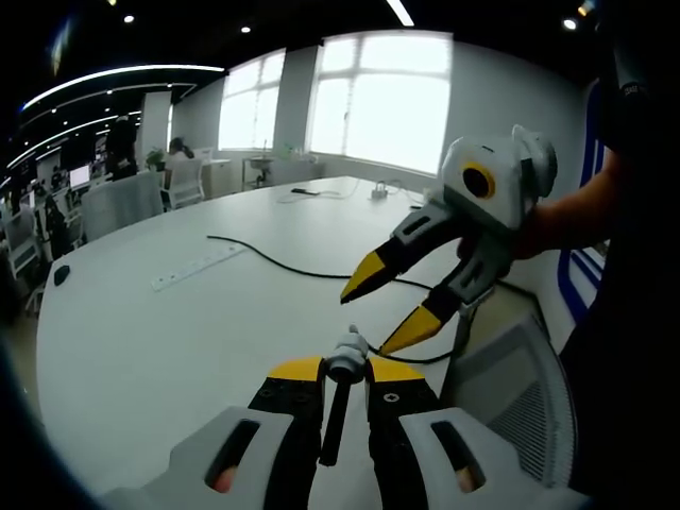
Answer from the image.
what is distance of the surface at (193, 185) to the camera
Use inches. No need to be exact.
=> 92 in from the camera.
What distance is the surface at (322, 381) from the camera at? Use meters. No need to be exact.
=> Roughly 0.09 m from the viewpoint.
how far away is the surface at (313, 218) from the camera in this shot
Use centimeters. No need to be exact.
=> Looks like 91 cm.
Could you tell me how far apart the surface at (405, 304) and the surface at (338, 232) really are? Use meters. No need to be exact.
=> roughly 0.41 m
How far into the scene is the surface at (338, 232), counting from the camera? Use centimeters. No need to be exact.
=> It's about 81 cm away.
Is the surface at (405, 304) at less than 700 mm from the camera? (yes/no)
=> yes
